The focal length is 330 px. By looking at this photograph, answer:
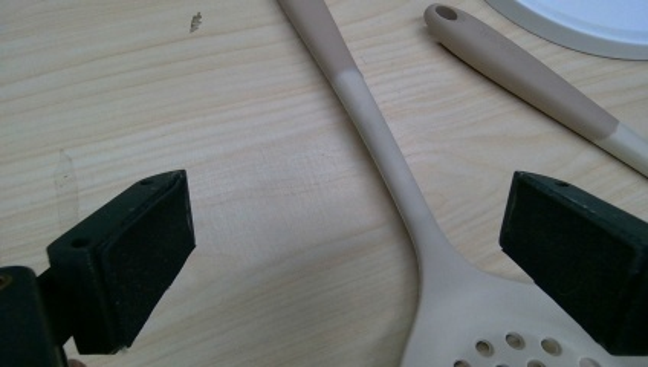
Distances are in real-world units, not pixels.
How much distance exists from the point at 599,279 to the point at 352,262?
0.319 feet

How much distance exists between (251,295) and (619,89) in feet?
0.778

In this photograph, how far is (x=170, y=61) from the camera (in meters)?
0.188

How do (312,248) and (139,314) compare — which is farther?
(312,248)

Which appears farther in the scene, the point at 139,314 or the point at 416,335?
the point at 416,335

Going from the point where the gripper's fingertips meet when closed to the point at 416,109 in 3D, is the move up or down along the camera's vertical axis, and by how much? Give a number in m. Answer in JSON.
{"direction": "up", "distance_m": 0.043}

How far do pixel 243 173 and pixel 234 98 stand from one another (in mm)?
45

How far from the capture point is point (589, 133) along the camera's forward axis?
0.175 meters

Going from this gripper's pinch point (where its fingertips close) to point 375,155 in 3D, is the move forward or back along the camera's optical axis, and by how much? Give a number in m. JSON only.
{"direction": "forward", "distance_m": 0.047}

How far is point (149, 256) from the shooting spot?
7.3 cm

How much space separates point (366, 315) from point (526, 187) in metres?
0.089

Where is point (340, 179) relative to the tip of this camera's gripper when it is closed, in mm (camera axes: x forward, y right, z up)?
(56, -2, 4)

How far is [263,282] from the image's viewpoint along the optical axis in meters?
0.149

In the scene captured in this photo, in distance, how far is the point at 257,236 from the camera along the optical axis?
156 mm

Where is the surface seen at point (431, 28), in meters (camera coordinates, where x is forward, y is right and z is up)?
(0.193, 0.063, 0.091)

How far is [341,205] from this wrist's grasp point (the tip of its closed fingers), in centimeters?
5.2

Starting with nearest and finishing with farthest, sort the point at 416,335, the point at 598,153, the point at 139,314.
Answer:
the point at 139,314, the point at 416,335, the point at 598,153

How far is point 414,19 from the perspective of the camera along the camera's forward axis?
207mm

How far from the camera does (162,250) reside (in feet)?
0.258

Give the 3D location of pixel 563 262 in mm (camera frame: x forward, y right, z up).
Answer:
(77, 56, -18)

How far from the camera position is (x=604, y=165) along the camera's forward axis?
0.176 metres

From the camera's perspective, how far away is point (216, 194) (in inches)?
6.39

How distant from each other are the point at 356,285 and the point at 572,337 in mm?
88

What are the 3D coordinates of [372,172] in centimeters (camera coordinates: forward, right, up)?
(17.0, 2.5, 0.6)

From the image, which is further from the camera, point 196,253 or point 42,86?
point 42,86

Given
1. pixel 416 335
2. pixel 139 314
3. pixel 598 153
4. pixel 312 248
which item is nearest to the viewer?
pixel 139 314

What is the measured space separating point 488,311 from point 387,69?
135 mm
